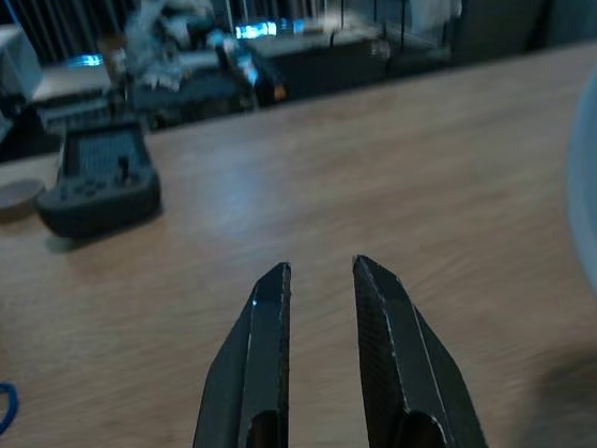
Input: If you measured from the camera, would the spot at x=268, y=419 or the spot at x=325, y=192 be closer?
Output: spot at x=268, y=419
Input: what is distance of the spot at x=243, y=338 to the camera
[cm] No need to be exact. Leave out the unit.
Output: 8
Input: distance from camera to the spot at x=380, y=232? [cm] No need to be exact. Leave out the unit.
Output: 31
